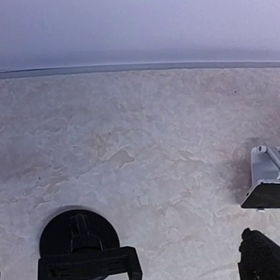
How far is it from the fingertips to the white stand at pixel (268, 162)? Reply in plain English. Measured from the fingertips, the white stand at pixel (268, 162) is 16.4 inches away.
